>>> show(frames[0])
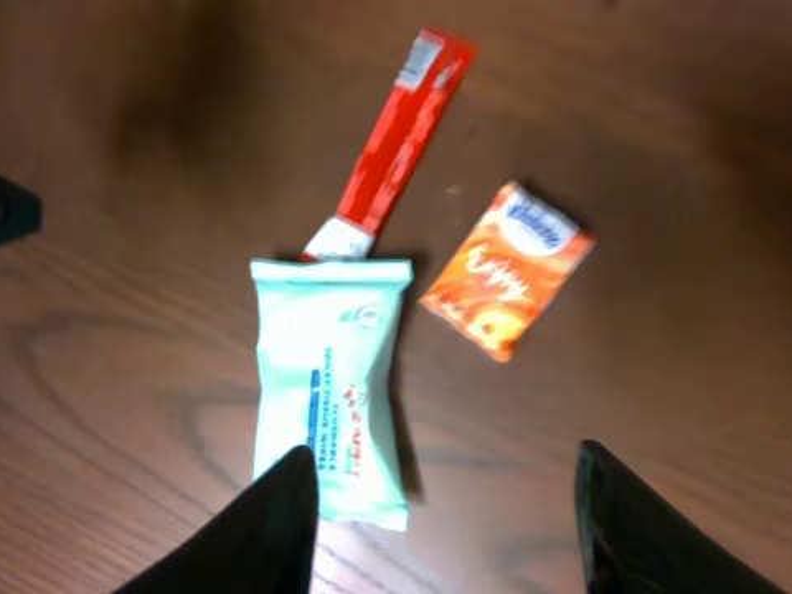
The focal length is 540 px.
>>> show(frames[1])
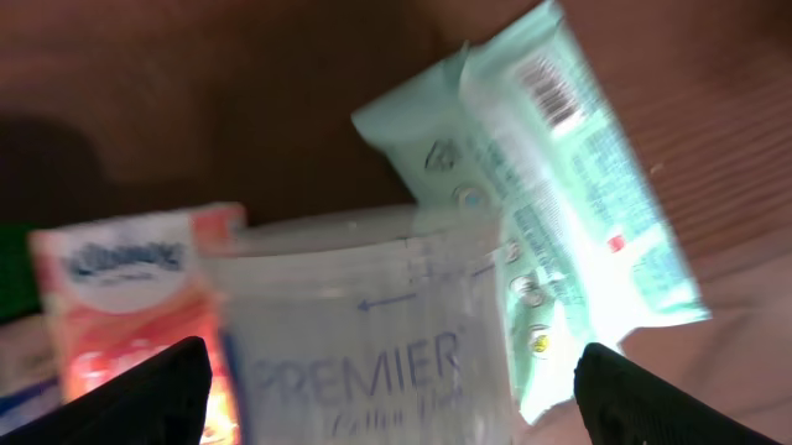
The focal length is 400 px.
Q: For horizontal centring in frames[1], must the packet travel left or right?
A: right
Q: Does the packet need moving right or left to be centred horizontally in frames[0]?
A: left
